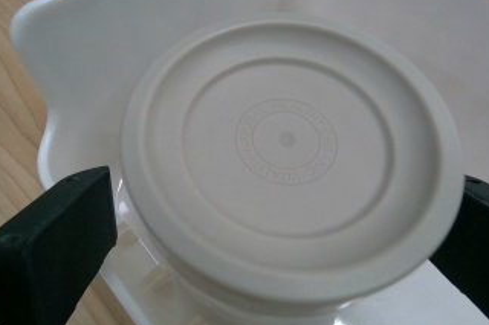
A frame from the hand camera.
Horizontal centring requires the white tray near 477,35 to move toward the left.
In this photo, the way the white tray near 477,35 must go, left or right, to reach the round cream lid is left.
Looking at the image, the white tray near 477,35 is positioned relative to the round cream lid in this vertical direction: up.
